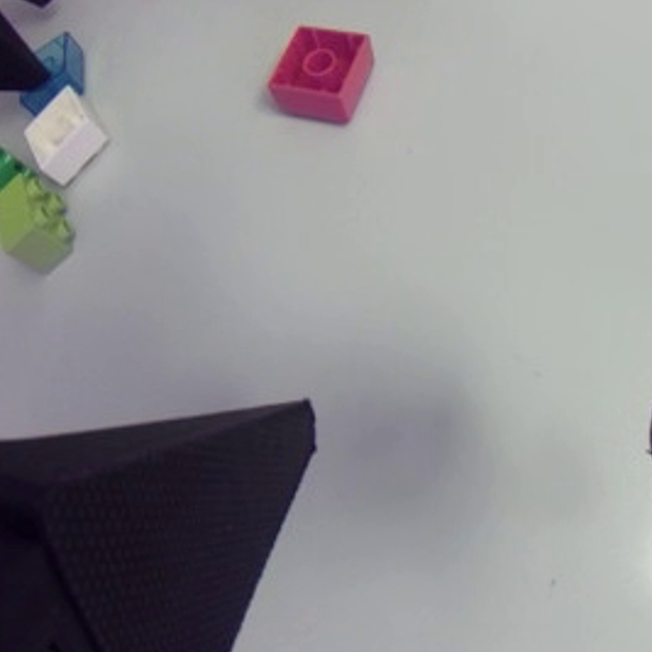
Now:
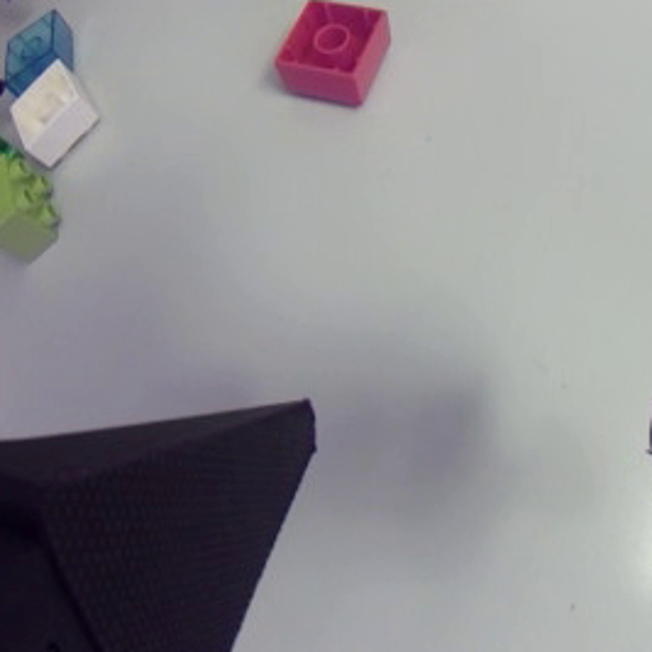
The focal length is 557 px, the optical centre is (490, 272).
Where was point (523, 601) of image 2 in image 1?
[505, 577]
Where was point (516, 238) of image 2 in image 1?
[492, 239]
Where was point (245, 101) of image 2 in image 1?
[241, 121]
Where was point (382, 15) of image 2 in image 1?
[365, 39]
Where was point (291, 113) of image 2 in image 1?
[284, 132]
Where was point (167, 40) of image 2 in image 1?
[169, 65]
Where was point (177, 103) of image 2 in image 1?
[180, 125]
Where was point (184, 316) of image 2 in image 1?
[191, 318]
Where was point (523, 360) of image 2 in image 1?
[500, 351]
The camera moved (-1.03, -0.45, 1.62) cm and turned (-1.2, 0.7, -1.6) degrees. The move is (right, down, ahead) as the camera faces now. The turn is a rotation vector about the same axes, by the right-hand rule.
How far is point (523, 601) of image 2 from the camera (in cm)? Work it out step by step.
Same point in image 1: (505, 577)
Lens distortion: too large to triangulate
Depth ~ 15.5 cm
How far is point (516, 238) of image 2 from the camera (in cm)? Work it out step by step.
Same point in image 1: (492, 239)
Lens distortion: small
Without the rotation = (492, 239) rotated by (1.2, -0.7, 1.6) degrees = (486, 227)
Disparity in x = 486 - 516 = -30 px
Pixels from centre = 486 - 490 = -4 px
Depth = (focal length * move right - pixels from centre * move ahead) / disparity = (557 * (-1.03) - (-4) * 1.62) / (-30) = (-573.71 - (-6.48)) / (-30) = -567.23 / (-30) = 18.9 cm
